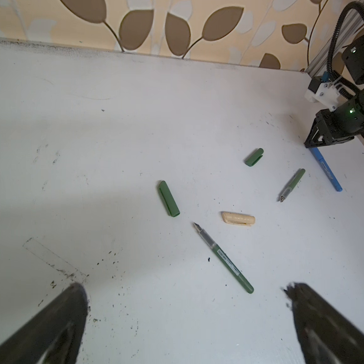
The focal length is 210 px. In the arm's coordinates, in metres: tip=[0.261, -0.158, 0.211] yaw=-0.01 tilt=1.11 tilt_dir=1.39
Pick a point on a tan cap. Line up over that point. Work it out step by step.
Tan cap: at (238, 218)
Spot straight below the gripper: (136, 321)
Offset right in the image ≈ 0.149 m
Offset up in the image ≈ 0.136 m
Image right, in the arm's axes = (cos(yaw), sin(yaw)) = (cos(-0.01), sin(-0.01)) = (1.000, -0.010)
Image up, in the arm's axes = (-sin(yaw), cos(yaw)) = (0.010, 1.000)
Move = offset right × image right + offset up × image up = 0.149 × (1.000, -0.010) + 0.136 × (0.010, 1.000) = (0.150, 0.135) m
Goal = tip + move = (0.261, -0.158) + (0.150, 0.135) = (0.411, -0.023) m
Distance to move = √(0.150² + 0.135²) = 0.202 m
Lined up before moving (within 0.02 m)? 0.202 ≥ 0.02, so no
